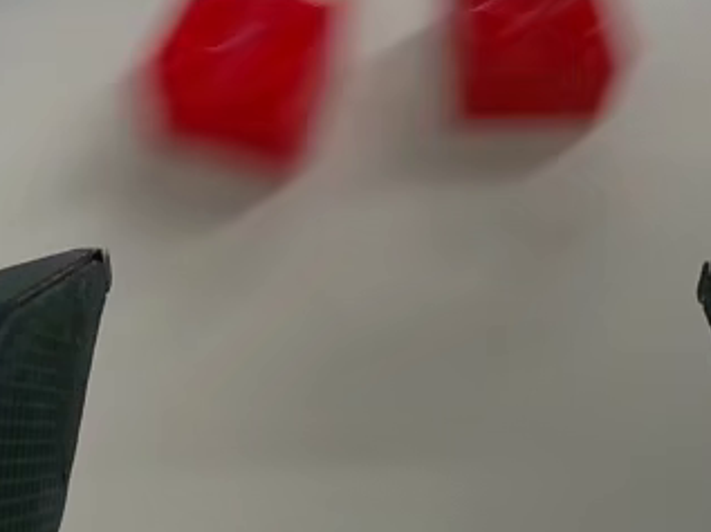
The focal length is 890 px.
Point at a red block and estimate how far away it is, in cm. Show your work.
Position in the image: (534, 46)
Opposite edges: (451, 34), (613, 34)
Size in the image = 613 − 451 = 162 px
Actual size ≈ 3.0 cm
Distance = focal length × actual size ÷ size in the image = 890 × 3.0 ÷ 162 = 16.5 cm
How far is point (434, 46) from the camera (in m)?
0.180
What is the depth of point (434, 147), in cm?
16.6
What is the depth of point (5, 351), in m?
0.070
